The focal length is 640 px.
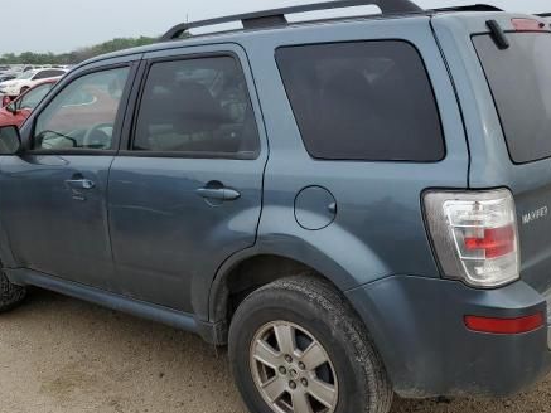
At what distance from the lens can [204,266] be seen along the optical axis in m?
2.94

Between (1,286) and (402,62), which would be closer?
(402,62)

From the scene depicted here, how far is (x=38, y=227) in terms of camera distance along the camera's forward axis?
381cm

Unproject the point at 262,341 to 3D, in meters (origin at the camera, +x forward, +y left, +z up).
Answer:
(2.81, 0.06, -0.59)

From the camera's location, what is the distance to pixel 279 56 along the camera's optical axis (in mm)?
2778

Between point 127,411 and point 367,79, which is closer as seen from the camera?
point 367,79

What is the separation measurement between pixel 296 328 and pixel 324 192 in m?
0.59

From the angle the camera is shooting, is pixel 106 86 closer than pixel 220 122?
No

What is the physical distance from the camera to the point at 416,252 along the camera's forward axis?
7.52 ft

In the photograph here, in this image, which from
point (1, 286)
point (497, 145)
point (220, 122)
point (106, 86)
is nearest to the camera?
point (497, 145)

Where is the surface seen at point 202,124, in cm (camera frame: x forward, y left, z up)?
(305, 35, 39)

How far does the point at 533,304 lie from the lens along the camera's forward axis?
2.25 meters

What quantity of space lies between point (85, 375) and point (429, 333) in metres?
2.13

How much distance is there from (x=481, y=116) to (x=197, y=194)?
1290 mm

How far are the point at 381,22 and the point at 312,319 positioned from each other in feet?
3.94

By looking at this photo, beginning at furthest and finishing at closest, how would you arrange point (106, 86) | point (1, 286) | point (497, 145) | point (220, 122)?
point (1, 286)
point (106, 86)
point (220, 122)
point (497, 145)

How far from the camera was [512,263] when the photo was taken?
2.28m

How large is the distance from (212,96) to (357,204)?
101cm

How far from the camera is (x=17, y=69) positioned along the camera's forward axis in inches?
1944

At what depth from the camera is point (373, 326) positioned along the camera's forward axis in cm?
243

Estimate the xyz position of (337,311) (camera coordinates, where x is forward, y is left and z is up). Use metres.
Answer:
(2.53, -0.24, -0.41)

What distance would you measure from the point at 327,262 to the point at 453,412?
1199mm

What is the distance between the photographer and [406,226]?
2303 mm
